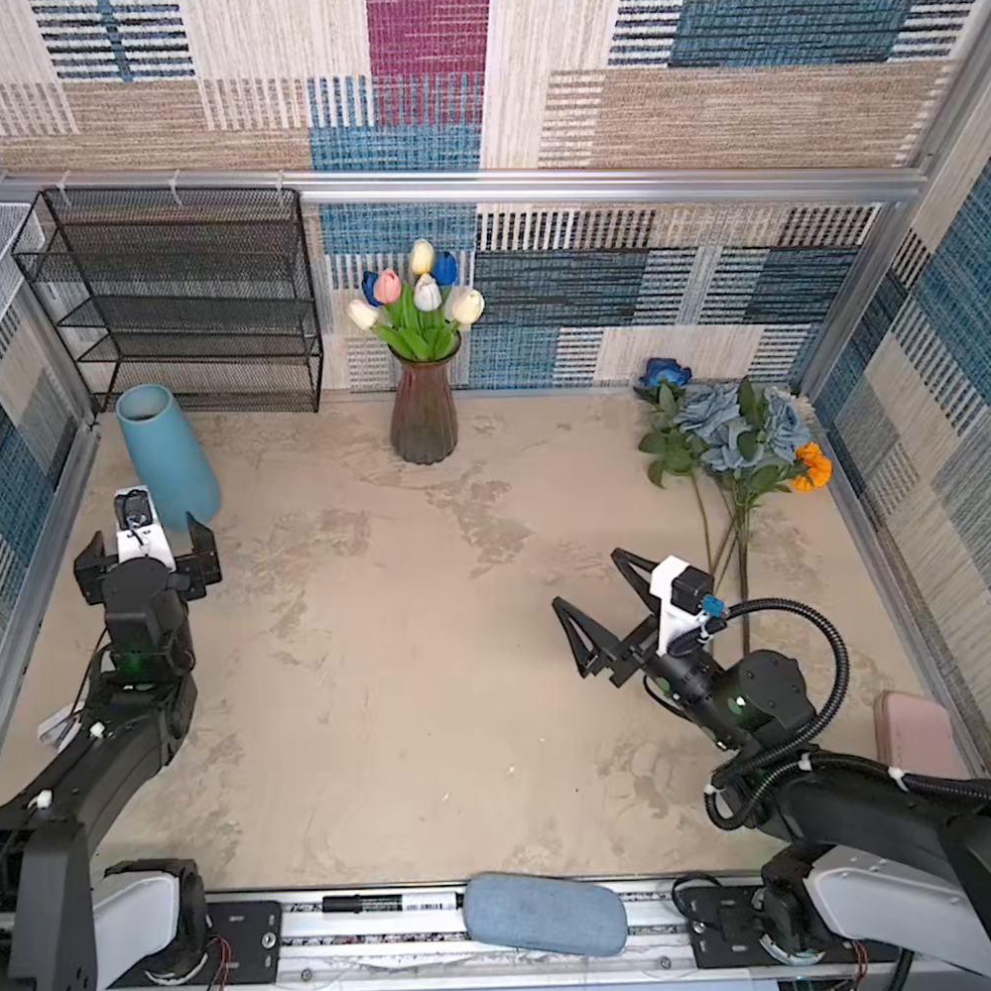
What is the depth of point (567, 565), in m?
1.038
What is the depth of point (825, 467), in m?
1.093
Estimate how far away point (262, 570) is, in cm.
103.1
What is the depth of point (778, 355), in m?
1.248
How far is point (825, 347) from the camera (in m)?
1.201
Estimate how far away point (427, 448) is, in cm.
110.5
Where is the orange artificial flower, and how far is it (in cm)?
(817, 471), 109.8 cm
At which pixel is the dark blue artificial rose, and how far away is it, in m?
(660, 371), 1.210 m
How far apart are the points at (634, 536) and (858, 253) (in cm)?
53.0
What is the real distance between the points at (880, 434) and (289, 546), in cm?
87.6
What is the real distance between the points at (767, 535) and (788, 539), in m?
0.028
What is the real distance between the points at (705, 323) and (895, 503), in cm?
38.0
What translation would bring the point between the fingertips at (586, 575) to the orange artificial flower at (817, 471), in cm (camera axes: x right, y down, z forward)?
40.7, -10.7, 31.5
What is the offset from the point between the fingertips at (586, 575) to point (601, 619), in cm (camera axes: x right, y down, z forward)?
0.0, 3.3, -6.4
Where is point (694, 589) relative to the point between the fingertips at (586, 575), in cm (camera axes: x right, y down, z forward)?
6.6, -0.6, -12.8
